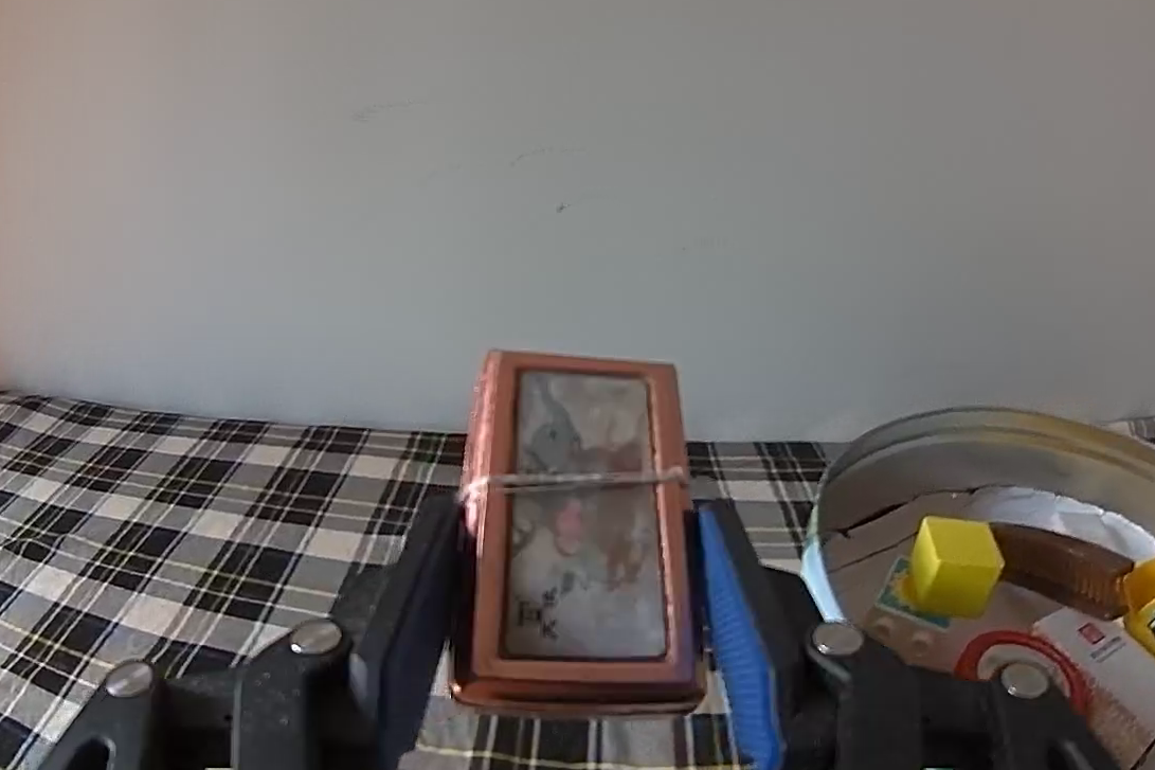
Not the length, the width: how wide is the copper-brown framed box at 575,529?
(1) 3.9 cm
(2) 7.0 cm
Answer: (1) 3.9 cm
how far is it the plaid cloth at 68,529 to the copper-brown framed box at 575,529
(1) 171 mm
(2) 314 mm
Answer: (2) 314 mm
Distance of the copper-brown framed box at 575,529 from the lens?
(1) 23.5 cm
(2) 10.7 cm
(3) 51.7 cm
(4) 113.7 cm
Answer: (2) 10.7 cm
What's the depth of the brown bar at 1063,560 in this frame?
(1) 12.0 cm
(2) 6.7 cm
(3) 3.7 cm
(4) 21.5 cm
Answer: (4) 21.5 cm
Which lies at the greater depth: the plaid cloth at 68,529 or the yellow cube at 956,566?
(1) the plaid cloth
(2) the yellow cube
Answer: (1) the plaid cloth
